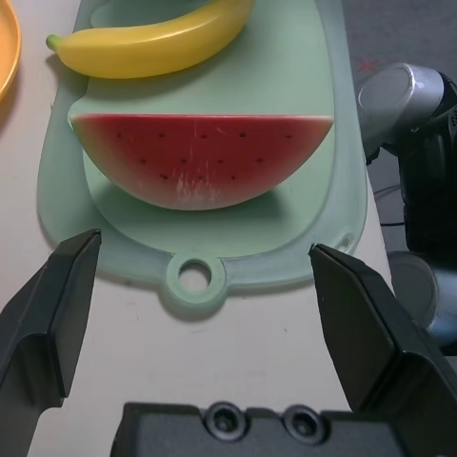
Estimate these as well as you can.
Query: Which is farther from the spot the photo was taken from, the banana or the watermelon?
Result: banana
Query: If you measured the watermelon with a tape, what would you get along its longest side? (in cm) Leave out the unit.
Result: 11.1
